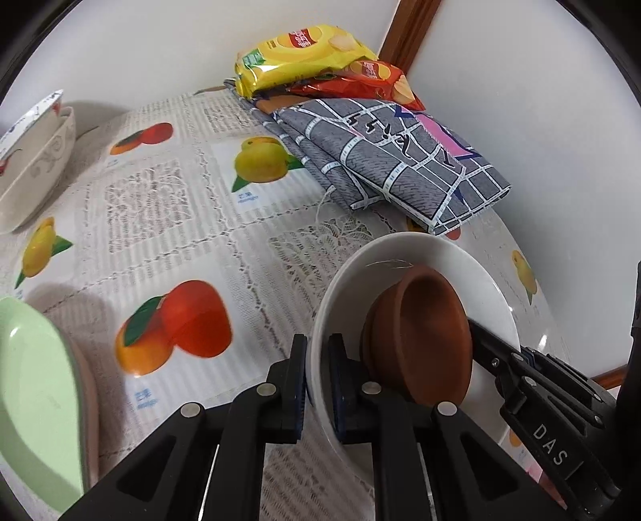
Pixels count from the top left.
Query: Which is further off, the spot at pixel (414,107) or the spot at pixel (519,362)?
Result: The spot at pixel (414,107)
Query: Would you say the spot at pixel (414,259) or the spot at pixel (328,262) is farther from the camera?
Result: The spot at pixel (328,262)
Query: How do the spot at pixel (331,213) and the spot at pixel (323,462) compare, which is closer to the camera?
Result: The spot at pixel (323,462)
Query: Find the distance between the spot at pixel (325,265) and the camera. Report lengths in cm.
Result: 18 cm
